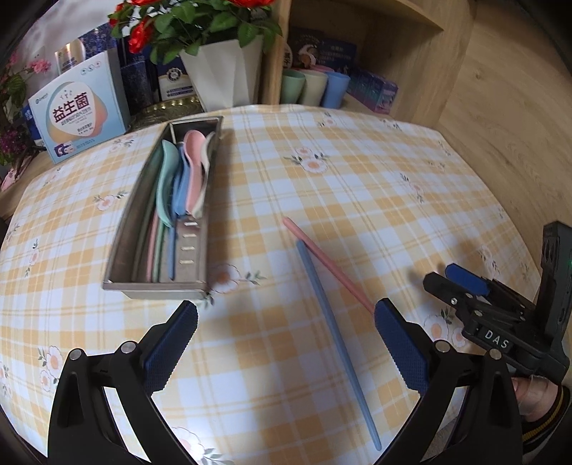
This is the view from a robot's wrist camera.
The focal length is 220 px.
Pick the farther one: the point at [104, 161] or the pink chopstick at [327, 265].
the point at [104, 161]

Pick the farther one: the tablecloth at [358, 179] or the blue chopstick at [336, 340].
the tablecloth

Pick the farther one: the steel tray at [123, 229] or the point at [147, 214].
the point at [147, 214]

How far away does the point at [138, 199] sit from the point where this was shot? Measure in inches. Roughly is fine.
8 in

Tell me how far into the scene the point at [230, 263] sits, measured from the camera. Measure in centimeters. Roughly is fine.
21 cm

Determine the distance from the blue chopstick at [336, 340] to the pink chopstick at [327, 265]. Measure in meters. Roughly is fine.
0.07 m

